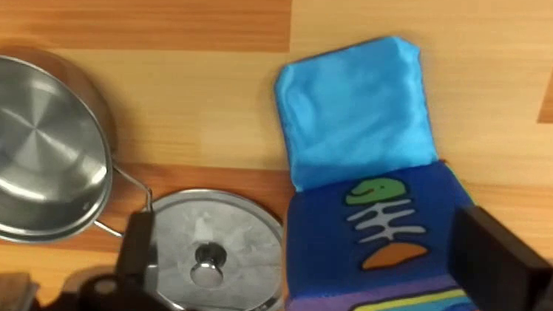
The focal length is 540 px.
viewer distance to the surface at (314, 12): 249mm
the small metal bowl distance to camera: 279mm
